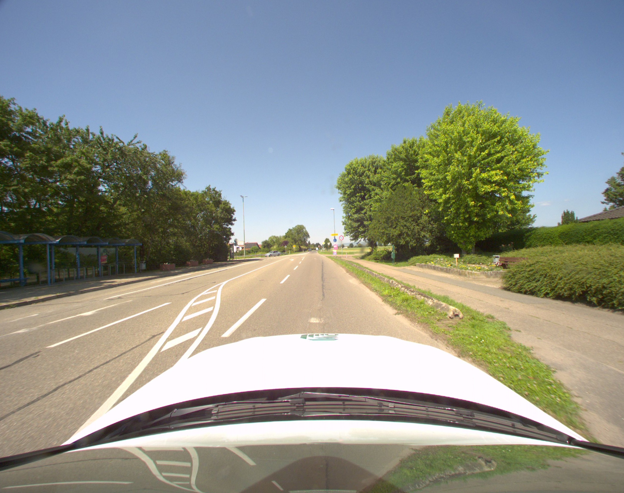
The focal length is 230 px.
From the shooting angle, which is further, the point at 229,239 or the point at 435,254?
the point at 229,239

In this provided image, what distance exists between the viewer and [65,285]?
12.6m

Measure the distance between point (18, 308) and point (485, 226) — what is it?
1032 inches

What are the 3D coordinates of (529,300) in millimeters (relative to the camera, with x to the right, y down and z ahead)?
(5792, 1486, 6345)

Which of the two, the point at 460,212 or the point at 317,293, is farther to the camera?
the point at 460,212

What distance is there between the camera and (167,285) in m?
11.6

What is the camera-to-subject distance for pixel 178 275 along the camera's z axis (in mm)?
17159

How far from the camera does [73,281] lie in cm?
1456

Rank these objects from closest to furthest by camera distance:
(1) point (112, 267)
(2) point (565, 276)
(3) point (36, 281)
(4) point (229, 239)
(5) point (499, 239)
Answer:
(2) point (565, 276) < (3) point (36, 281) < (1) point (112, 267) < (5) point (499, 239) < (4) point (229, 239)

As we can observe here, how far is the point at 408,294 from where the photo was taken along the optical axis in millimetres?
6171

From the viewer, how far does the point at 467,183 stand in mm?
16501

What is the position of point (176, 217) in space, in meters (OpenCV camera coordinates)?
(-14.92, -2.91, 24.84)

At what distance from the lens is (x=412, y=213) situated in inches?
805

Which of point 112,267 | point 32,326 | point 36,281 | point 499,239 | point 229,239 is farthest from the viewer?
point 229,239

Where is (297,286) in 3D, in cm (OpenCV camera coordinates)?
(-74, 156, 896)

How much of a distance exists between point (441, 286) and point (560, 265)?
325 centimetres

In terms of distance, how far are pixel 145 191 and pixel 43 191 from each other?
5.56 metres

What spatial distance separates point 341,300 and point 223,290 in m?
4.77

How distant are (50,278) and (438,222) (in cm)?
2807

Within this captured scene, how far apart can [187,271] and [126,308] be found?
571 inches

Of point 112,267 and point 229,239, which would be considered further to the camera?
point 229,239

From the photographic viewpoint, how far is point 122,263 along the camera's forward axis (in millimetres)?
20179

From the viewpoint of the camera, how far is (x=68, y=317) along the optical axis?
6.07m
